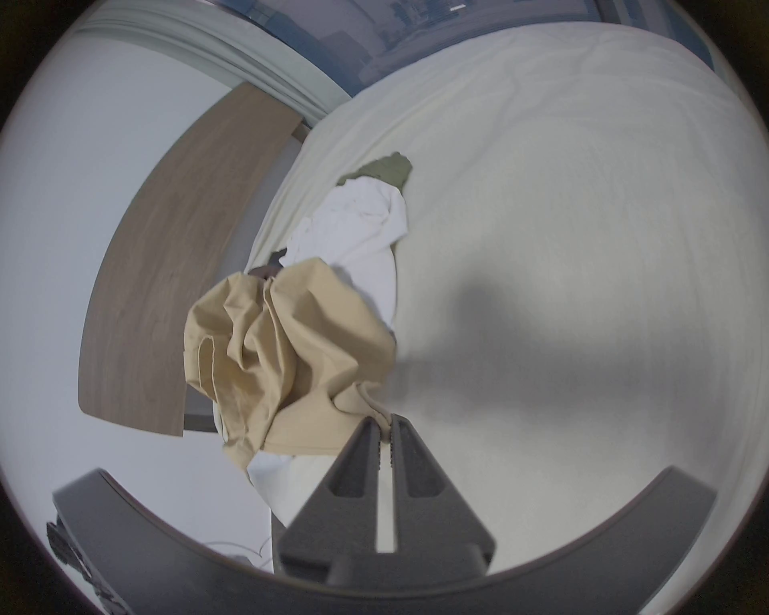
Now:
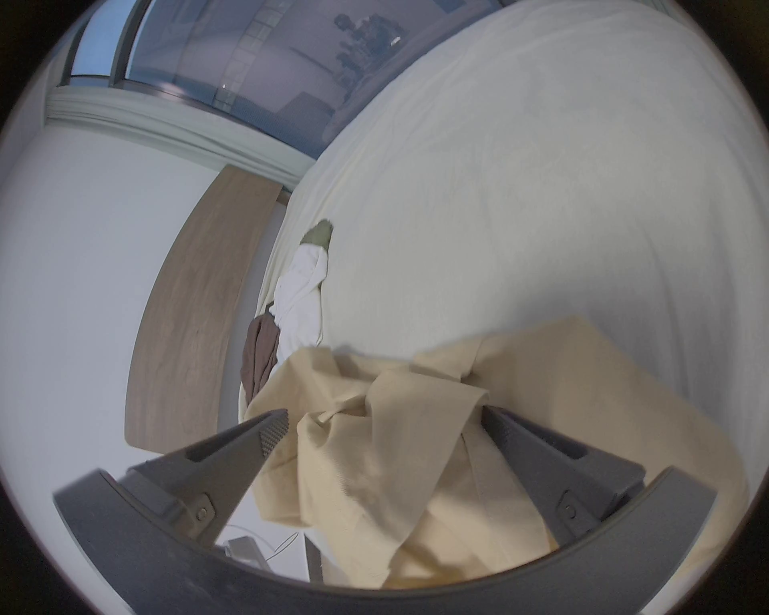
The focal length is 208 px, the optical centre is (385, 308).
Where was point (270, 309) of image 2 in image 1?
[284, 259]
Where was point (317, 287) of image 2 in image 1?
[391, 247]
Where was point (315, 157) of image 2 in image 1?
[351, 94]
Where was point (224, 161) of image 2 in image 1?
[242, 77]
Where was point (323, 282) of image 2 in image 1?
[401, 242]
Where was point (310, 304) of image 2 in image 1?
[379, 269]
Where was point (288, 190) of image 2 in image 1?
[308, 124]
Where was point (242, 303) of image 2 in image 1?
[231, 245]
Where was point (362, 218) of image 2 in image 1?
[484, 168]
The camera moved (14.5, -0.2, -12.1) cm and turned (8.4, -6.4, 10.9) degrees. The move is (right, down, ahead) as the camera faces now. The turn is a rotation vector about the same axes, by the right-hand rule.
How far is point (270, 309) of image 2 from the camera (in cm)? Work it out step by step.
In image 1: (284, 259)
Lens distortion: too large to triangulate
Depth by eye ≈ 52.2 cm
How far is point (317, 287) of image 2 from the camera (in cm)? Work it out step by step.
In image 1: (391, 247)
Lens distortion: small
Without the rotation = (391, 247) rotated by (-8.4, 6.4, -10.9) degrees = (405, 276)
Shift in x = 405 − 317 = 88 px
Pixels from centre = 405 − 385 = 20 px
Depth = (focal length × move right − pixels from centre × move ahead) ÷ shift = (208 × 14.5 − 20 × (-12.1)) ÷ 88 = (3016 − (-242)) ÷ 88 = 3258 ÷ 88 = 37.0 cm
